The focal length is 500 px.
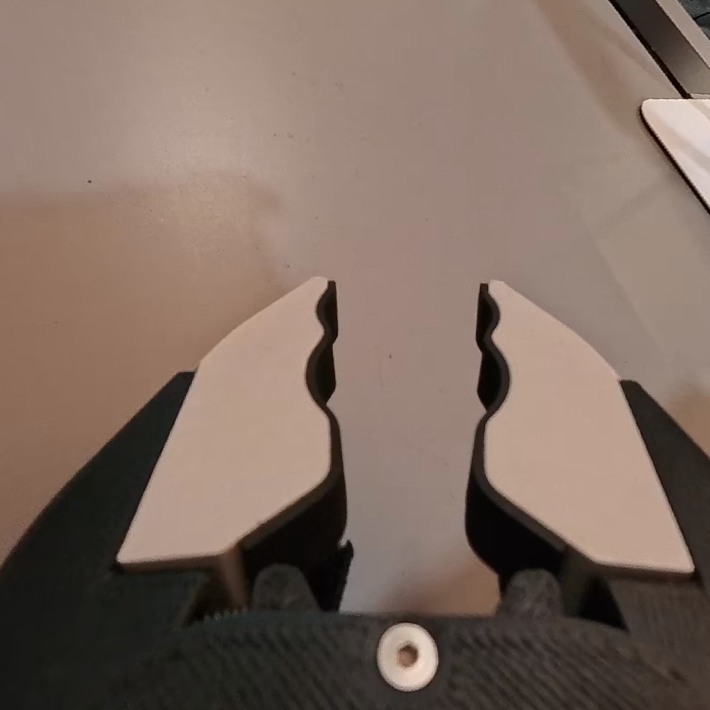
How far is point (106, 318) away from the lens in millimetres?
172

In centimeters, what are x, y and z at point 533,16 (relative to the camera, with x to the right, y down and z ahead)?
(14.8, -28.1, 37.4)

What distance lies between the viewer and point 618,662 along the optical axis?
0.050 m

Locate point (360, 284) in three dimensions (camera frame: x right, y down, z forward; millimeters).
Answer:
(3, -31, 211)

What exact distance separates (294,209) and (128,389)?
9.9cm

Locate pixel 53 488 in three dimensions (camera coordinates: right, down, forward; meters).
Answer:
(-0.081, 0.035, 0.150)

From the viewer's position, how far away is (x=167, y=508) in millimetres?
74

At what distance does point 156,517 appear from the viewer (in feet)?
0.241

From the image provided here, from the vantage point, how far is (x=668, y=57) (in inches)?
17.74

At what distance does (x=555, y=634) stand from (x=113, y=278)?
17.0 centimetres

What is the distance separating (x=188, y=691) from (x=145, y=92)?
22.5 cm

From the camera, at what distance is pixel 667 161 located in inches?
14.13

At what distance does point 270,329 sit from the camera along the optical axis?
10.7 centimetres

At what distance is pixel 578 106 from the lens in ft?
1.122

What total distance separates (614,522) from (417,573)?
0.388 ft

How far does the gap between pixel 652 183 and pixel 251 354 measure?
361 millimetres

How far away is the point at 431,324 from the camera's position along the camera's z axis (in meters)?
0.216

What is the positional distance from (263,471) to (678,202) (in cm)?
39.1
